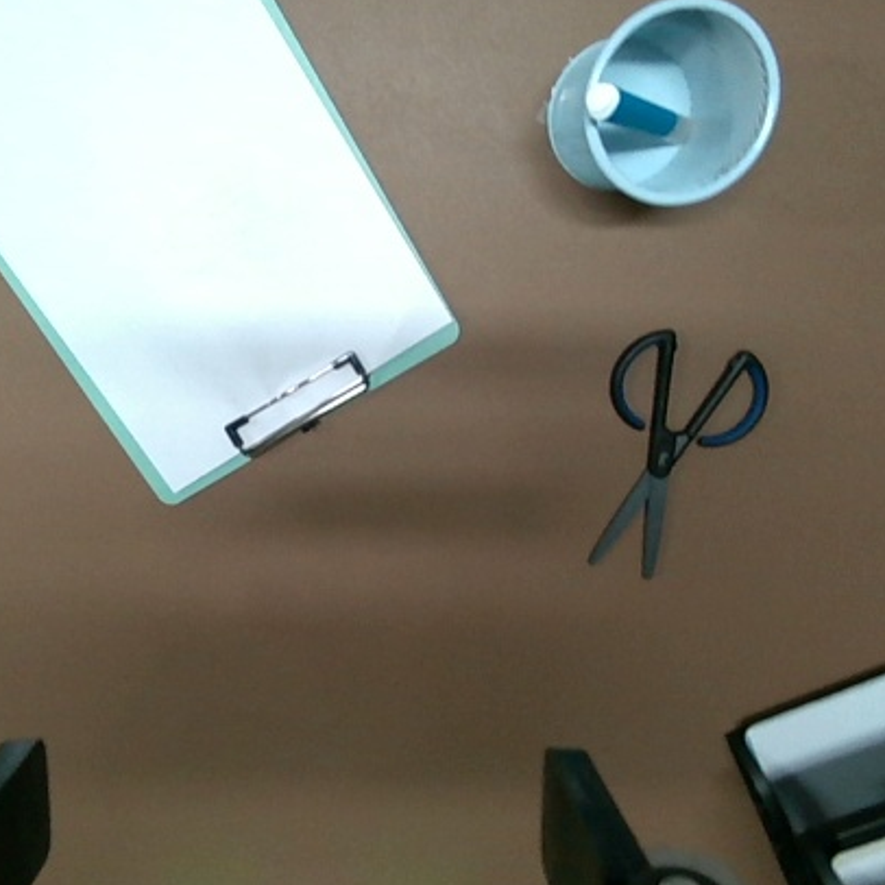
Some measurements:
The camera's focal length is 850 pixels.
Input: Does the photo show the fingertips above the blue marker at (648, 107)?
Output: No.
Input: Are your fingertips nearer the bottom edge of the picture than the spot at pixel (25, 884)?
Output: No.
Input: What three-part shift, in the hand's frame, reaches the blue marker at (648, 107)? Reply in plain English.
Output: The TCP reaches the blue marker at (648, 107) after a tool-frame translation of 15.7 cm to the right, 20.4 cm up and 27.5 cm forward.
